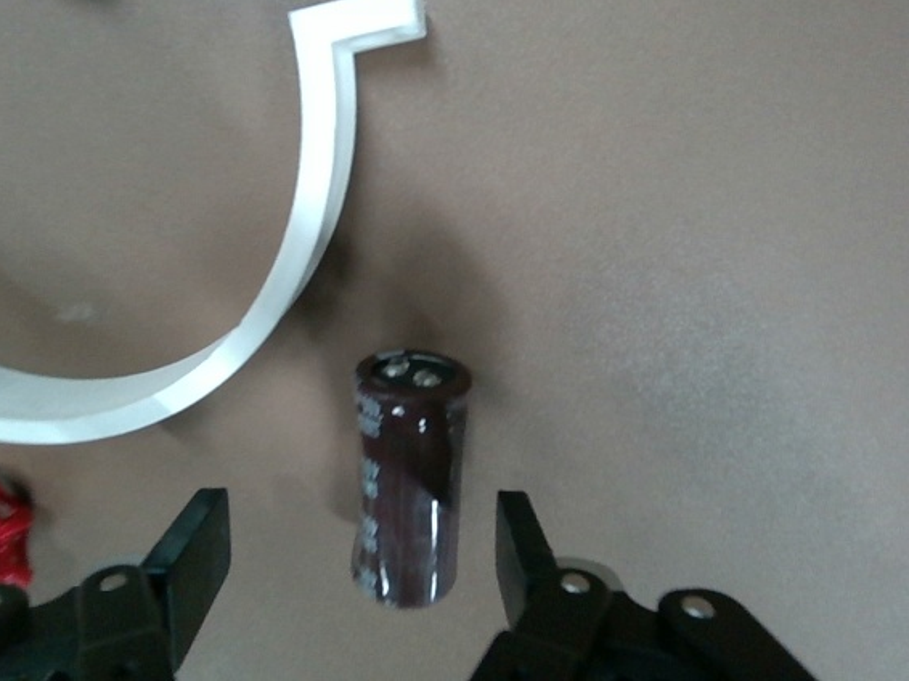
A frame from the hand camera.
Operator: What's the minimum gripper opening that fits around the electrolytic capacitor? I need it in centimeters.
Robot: Something like 2.5 cm.
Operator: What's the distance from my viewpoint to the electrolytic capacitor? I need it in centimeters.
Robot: I'd say 14.8 cm.
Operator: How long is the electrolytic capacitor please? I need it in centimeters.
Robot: Around 6.6 cm long.
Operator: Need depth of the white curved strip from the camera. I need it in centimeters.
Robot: 14.0 cm or so.
